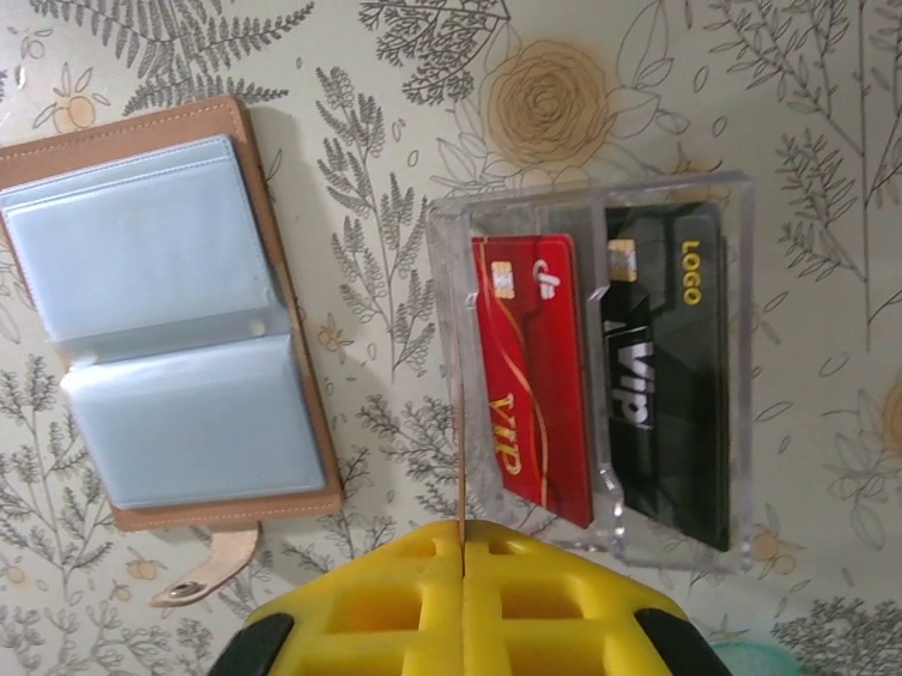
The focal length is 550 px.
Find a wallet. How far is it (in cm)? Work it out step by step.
Pixel: (143, 233)
Opposite edges: (112, 125), (216, 524)
Span in pixels = sqrt((216 - 112)^2 + (524 - 125)^2) = 412 px
Physical span ≈ 15.9 cm
Depth = focal length * physical span / span in pixels = 550 * 15.9 / 412 = 21.2 cm
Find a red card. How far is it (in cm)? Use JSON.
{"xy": [527, 306], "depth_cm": 15.8}
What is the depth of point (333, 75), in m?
0.182
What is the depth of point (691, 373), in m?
0.138
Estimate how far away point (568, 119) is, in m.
0.177
